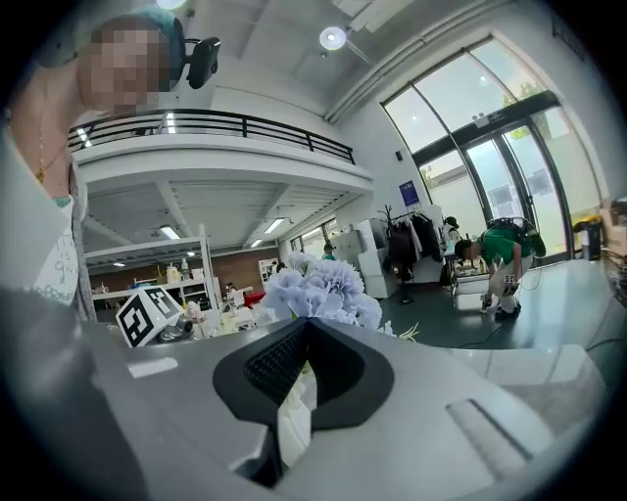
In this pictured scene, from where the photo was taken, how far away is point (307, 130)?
105.74 inches

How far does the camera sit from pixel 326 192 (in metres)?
3.454

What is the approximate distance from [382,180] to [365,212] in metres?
0.842

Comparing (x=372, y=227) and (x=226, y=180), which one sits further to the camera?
(x=372, y=227)

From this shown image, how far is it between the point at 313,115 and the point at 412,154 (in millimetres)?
2679

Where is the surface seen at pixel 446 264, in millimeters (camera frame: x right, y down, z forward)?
(2230, 318, 1929)

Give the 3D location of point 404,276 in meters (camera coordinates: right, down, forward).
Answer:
(1.531, 0.510, 2.171)

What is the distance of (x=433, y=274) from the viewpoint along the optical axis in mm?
2243

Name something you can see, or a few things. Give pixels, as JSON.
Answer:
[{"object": "blue flowers", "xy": [318, 290]}]

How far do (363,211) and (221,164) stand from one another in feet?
10.055

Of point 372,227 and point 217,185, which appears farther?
point 372,227

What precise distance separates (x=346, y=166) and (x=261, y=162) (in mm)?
1648

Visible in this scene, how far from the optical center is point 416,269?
8.240ft

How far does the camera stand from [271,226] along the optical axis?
13.238 feet

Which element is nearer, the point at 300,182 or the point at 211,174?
the point at 211,174

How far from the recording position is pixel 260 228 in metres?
4.322

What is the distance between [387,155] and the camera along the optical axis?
273.3 cm

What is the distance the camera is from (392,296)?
8.561 ft
